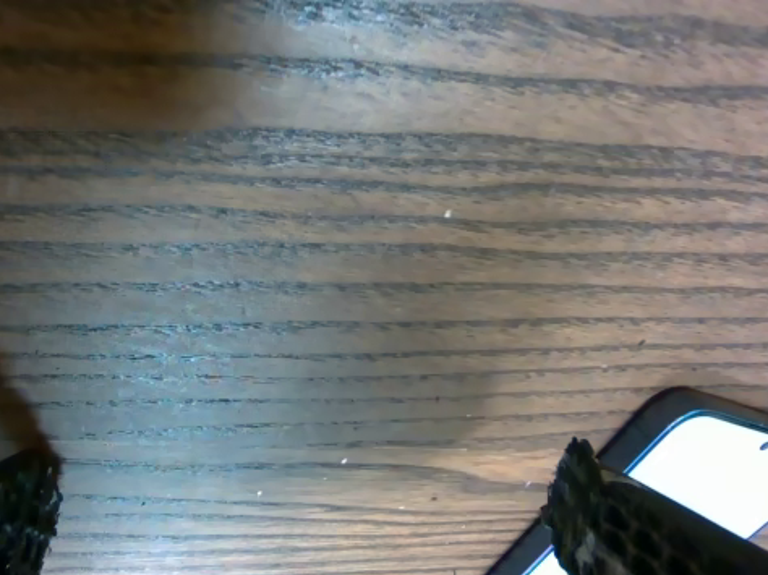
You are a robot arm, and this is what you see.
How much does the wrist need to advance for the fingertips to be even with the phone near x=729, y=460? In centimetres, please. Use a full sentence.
The remaining forward travel before the fingers are even with the phone near x=729, y=460 is 3.2 cm.

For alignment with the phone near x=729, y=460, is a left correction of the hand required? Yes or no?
No.

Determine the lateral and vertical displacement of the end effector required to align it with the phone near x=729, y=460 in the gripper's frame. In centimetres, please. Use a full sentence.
The alignment correction needed for the phone near x=729, y=460 in the end effector's frame is 10.9 cm to the right and 2.6 cm down.

